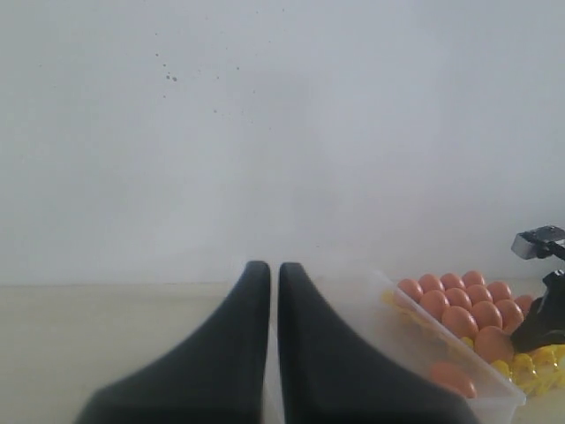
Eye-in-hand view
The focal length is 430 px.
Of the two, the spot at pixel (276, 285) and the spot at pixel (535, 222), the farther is the spot at pixel (535, 222).
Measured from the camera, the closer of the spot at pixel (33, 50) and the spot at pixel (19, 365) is the spot at pixel (19, 365).
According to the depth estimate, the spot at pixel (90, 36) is 54.5 centimeters from the camera.
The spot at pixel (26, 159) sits 56.8 centimeters from the camera.
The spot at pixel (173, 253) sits 65.1 centimeters from the camera.
